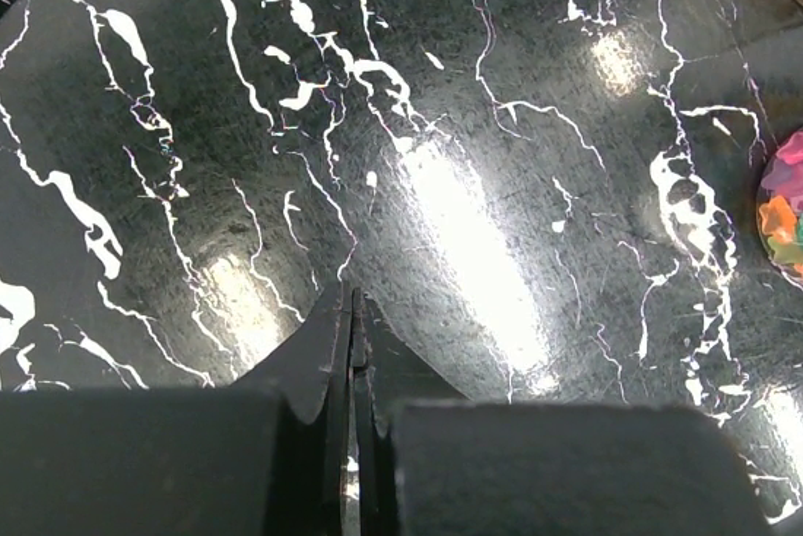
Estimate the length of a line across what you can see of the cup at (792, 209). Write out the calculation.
True size ≈ 6.6 cm
Opposite edges: (792, 135), (792, 273)
Size in pixels = 273 - 135 = 138 px
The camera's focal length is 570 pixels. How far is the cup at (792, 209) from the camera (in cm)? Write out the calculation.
Depth = focal length × true size / size in pixels = 570 × 6.6 / 138 = 27.3 cm
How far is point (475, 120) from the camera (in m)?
0.26
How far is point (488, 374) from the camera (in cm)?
27.2
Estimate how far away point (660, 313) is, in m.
0.28
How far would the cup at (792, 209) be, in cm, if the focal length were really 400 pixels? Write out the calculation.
Depth = focal length × true size / size in pixels = 400 × 6.6 / 138 = 19.1 cm
